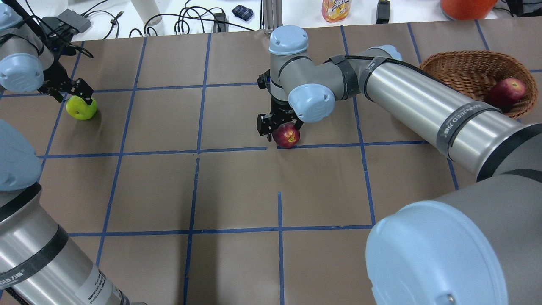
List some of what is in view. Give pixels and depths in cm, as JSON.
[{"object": "orange drink bottle", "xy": [332, 11], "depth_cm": 114.8}]
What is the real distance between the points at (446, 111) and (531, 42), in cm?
95.5
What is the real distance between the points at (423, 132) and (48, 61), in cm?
86.3
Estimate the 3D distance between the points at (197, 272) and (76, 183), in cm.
45.7
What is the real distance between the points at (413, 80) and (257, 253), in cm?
55.1
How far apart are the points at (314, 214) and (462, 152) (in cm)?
49.2
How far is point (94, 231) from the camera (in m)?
0.810
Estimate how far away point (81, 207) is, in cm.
83.9
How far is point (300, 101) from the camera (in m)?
0.522
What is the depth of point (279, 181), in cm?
83.8
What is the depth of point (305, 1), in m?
1.235
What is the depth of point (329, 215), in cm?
79.5
